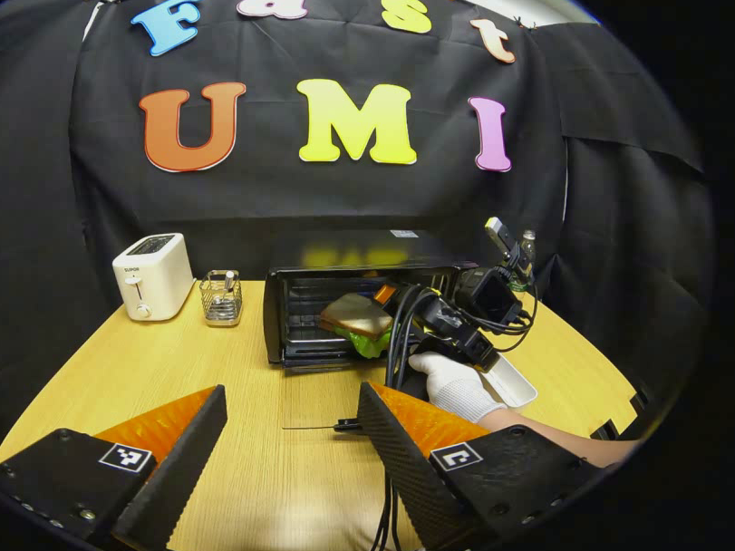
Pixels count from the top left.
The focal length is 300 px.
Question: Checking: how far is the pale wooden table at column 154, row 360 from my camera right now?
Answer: 36.8 cm

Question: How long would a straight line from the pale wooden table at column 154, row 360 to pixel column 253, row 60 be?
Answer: 83.8 cm

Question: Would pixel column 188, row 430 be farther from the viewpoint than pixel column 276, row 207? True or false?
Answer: false

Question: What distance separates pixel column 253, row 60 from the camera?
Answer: 51.6 cm

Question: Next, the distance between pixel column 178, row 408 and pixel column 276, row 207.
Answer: 66.7 cm

